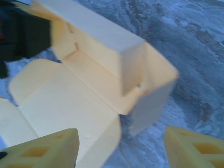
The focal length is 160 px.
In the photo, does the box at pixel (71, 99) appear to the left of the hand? Yes
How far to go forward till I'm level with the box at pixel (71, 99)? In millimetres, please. 128 millimetres forward.
